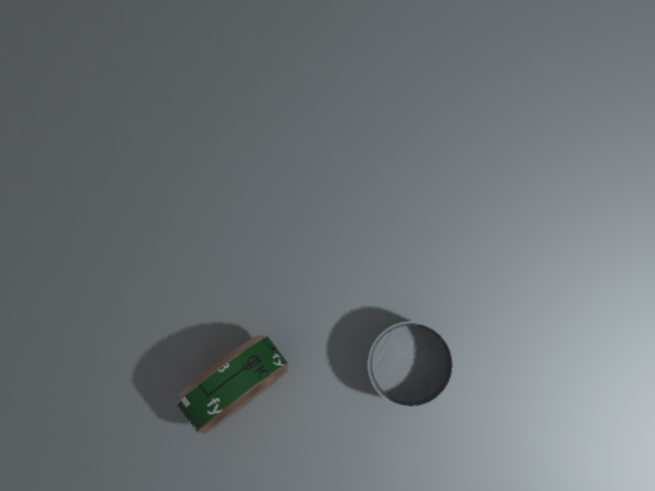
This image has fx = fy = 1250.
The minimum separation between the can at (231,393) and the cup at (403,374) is 60 millimetres.
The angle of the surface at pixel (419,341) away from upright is 90°.
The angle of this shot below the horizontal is 85°.
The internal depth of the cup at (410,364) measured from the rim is 53 millimetres.
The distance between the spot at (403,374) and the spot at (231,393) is 149 millimetres.
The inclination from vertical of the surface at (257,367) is 53°.
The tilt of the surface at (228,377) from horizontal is 7°.
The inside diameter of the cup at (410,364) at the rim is 62 millimetres.
